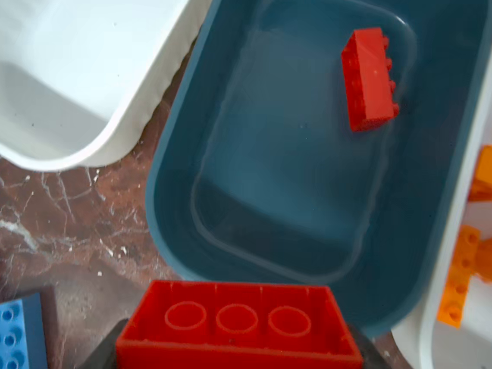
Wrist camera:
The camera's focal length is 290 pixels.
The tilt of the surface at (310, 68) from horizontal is 0 deg.
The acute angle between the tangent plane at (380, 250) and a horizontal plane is 87 deg.
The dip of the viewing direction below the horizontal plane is 85 deg.
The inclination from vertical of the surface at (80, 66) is 90 deg.
